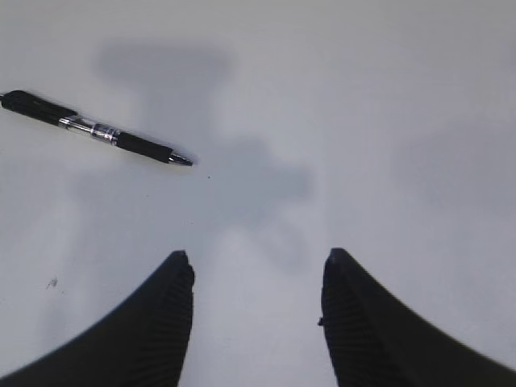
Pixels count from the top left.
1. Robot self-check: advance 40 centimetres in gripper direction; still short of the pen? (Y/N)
N
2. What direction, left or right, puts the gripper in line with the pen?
left
